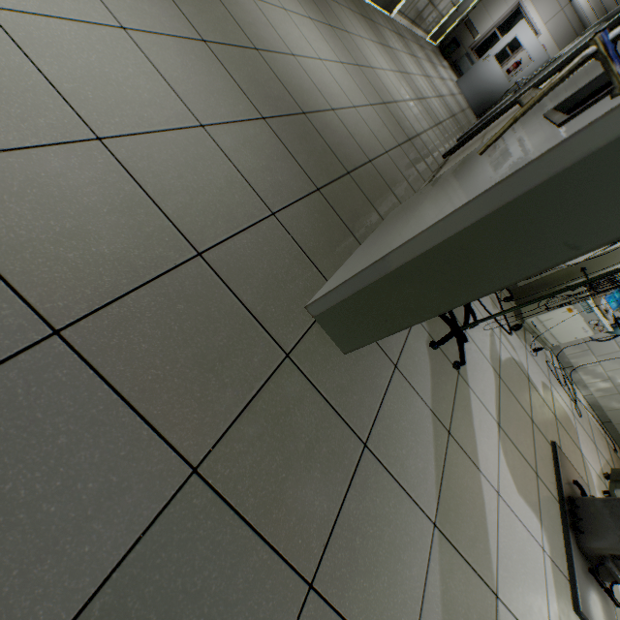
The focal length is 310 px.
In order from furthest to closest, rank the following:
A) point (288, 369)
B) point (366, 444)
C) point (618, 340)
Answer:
point (618, 340)
point (366, 444)
point (288, 369)

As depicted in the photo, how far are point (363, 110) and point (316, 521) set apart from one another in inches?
131

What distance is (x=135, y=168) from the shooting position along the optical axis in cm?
110

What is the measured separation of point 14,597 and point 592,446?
4.79 meters

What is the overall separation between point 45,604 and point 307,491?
0.67 m

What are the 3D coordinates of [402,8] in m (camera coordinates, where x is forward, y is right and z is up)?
(6.83, 2.04, 6.65)

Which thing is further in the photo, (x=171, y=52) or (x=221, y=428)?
(x=171, y=52)

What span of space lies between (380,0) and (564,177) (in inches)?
297

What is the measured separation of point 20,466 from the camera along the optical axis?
64cm

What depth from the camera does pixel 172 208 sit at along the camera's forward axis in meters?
1.14

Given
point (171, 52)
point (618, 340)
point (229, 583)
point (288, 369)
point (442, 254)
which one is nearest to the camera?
point (229, 583)

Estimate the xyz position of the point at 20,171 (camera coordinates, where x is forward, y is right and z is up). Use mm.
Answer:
(863, -805, 384)

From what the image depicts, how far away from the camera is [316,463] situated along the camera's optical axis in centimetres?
110

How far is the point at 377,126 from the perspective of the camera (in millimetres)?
3086

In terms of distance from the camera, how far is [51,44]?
1089mm

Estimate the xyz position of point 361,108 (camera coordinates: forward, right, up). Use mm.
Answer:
(2994, 501, 1942)

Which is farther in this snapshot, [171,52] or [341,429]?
[171,52]

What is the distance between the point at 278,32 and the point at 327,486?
10.2ft

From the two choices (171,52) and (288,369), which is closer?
(288,369)

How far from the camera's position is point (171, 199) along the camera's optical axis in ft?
3.78

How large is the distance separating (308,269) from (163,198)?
2.23ft

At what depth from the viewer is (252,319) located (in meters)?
1.17

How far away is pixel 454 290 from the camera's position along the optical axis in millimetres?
1027
